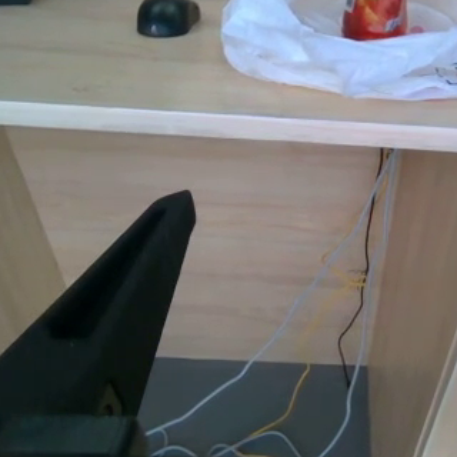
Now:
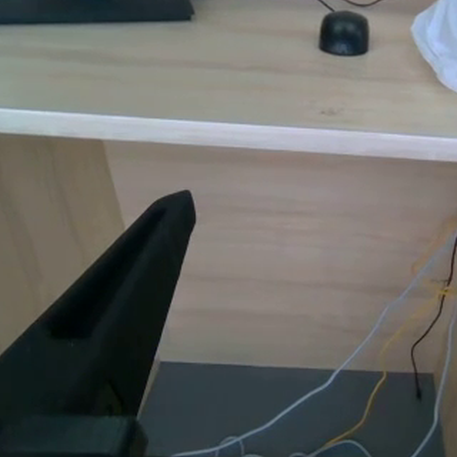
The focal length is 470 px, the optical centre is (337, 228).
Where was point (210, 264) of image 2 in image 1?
hidden
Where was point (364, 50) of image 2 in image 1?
[183, 32]
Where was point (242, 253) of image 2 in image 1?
hidden
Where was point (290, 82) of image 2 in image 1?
[77, 61]
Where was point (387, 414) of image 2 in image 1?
[312, 405]
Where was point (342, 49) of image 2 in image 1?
[158, 31]
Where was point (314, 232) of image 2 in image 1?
[225, 221]
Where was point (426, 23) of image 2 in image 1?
[235, 4]
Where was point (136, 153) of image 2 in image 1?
[38, 142]
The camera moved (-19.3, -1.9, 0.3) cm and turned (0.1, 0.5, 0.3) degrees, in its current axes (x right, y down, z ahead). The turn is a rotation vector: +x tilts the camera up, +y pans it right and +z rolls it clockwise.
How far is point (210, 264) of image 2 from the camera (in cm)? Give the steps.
Match in image 1: hidden, so can't triangulate
Depth by eye ≈ 102.6 cm
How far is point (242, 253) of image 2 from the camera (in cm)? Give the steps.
Match in image 1: hidden, so can't triangulate
Depth by eye ≈ 100.1 cm
